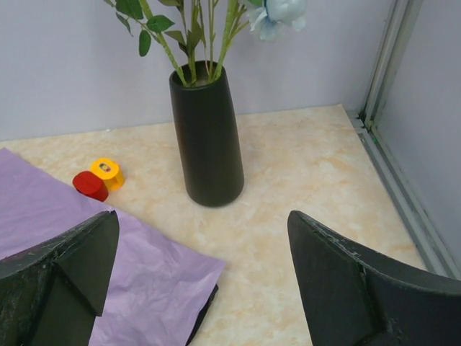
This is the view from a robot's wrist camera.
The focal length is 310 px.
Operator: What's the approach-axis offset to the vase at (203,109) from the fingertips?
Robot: roughly 22.5 centimetres
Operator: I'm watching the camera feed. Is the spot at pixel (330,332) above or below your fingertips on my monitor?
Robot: below
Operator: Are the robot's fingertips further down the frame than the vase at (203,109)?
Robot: yes
